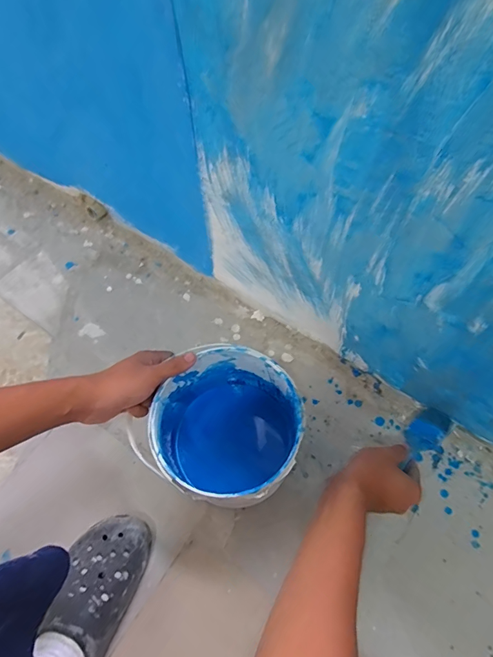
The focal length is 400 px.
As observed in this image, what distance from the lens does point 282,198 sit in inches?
18.96

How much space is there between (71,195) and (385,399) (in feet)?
2.56

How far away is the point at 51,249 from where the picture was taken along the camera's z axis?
837 millimetres

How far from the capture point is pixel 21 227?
2.844 ft

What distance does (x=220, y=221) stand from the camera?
1.964ft

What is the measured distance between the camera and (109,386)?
432 millimetres

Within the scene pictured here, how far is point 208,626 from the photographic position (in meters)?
0.53

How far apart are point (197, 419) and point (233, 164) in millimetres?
369

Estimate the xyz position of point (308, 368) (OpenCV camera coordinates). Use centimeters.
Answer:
(10.8, 7.0, 69.6)

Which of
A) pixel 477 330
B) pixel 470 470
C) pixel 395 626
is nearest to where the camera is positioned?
pixel 477 330

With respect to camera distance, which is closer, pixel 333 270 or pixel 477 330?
pixel 477 330

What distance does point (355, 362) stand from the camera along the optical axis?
0.67 meters

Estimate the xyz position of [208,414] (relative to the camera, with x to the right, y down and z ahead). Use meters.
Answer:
(-0.059, 0.134, 0.615)

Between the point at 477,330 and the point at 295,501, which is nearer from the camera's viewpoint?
the point at 477,330

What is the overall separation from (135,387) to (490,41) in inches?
16.75

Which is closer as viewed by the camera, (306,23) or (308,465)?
(306,23)

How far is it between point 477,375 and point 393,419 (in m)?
0.17

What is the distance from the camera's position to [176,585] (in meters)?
0.56

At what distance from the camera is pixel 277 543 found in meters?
0.57

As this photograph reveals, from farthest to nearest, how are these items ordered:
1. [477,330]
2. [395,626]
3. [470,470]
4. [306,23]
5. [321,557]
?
[470,470]
[395,626]
[477,330]
[321,557]
[306,23]

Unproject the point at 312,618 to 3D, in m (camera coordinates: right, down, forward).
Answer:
(0.059, 0.260, 0.355)

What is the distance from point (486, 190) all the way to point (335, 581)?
38.0 centimetres

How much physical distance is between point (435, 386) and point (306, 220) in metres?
0.31
